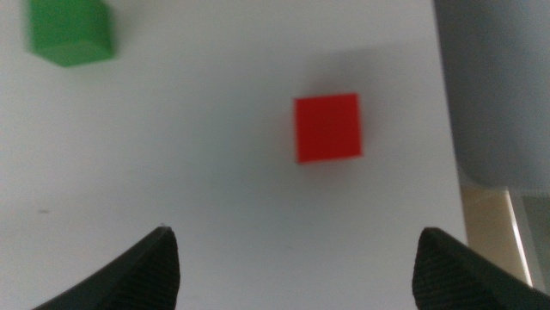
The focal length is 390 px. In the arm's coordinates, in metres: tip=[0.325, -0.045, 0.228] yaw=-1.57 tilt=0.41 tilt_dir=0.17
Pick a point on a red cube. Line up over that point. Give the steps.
Red cube: at (327, 120)
Where the gripper would land: (301, 203)
Error right in the picture ≈ 0.020 m
Error up in the picture ≈ 0.068 m
Picture right, in the arm's axes = (cos(yaw), sin(yaw)) = (cos(-1.57), sin(-1.57)) = (0.001, -1.000)
Picture up, in the arm's axes = (-sin(yaw), cos(yaw)) = (1.000, 0.001)
Move = error right × picture right + error up × picture up = 0.020 × (0.001, -1.000) + 0.068 × (1.000, 0.001) = (0.068, -0.020) m
Goal = tip + move = (0.325, -0.045) + (0.068, -0.020) = (0.393, -0.065) m
Distance to move = √(0.068² + (-0.020)²) = 0.071 m
Lined up before the move (within 0.02 m)? 0.071 ≥ 0.02, so no
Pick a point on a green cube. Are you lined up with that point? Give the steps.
Green cube: at (70, 22)
Where the gripper would land: (301, 203)
Error right in the picture ≈ -0.179 m
Error up in the picture ≈ 0.141 m
Picture right, in the arm's axes = (cos(yaw), sin(yaw)) = (cos(-1.57), sin(-1.57)) = (0.001, -1.000)
Picture up, in the arm's axes = (-sin(yaw), cos(yaw)) = (1.000, 0.001)
Move = error right × picture right + error up × picture up = -0.179 × (0.001, -1.000) + 0.141 × (1.000, 0.001) = (0.141, 0.179) m
Goal = tip + move = (0.325, -0.045) + (0.141, 0.179) = (0.466, 0.134) m
Distance to move = √(0.141² + 0.179²) = 0.228 m
Lined up (within 0.02 m)? 0.228 ≥ 0.02, so no
